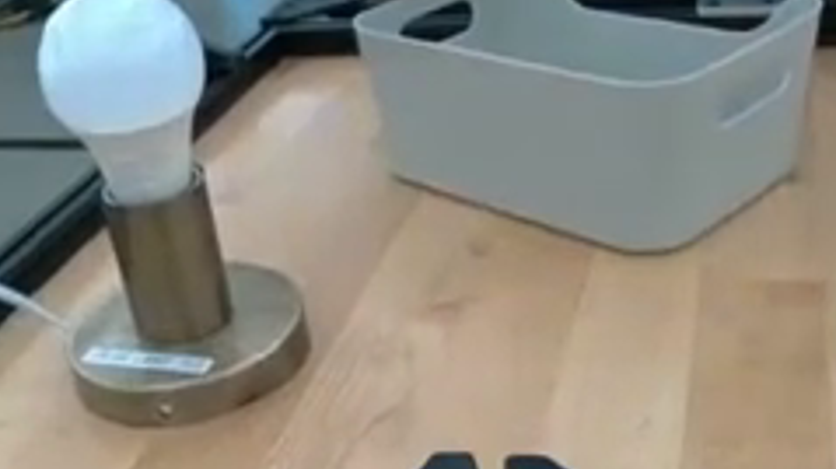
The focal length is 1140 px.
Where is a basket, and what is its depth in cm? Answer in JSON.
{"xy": [606, 124], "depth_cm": 47.7}
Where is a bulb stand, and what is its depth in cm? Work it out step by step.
Location: (187, 348)
Endpoints: (146, 203), (212, 417)
Size in the image = √((212 − 146)² + (417 − 203)²) = 224 px
Physical size ≈ 8.5 cm
Depth = focal length × physical size ÷ size in the image = 1140 × 8.5 ÷ 224 = 43.3 cm
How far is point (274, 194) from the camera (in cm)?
60.8
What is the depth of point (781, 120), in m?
0.519
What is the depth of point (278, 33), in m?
0.802
